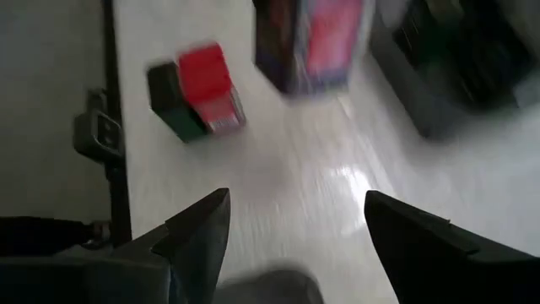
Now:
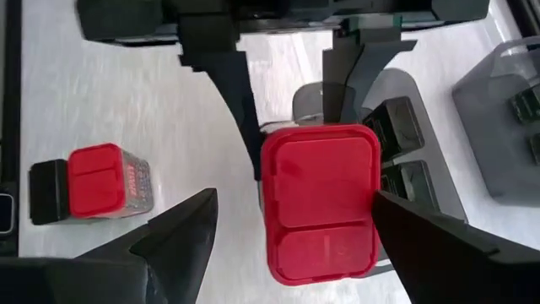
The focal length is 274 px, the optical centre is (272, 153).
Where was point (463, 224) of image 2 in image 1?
on the gripper
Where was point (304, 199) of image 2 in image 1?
out of view
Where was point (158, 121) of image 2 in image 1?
[237, 54]
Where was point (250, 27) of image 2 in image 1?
moved
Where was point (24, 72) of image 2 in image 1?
[118, 36]
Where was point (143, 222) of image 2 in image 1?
[236, 139]
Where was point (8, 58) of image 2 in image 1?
[105, 29]
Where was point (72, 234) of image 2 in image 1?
[172, 157]
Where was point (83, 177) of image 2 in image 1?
[192, 70]
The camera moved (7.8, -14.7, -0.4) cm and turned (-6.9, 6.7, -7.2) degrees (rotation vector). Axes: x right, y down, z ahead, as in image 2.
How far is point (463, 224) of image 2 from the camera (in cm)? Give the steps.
Same point in image 1: it moves with the camera, so can't triangulate
Depth ≈ 7.5 cm
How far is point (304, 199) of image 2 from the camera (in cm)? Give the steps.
Same point in image 1: out of view, so can't triangulate
Depth ≈ 10.1 cm
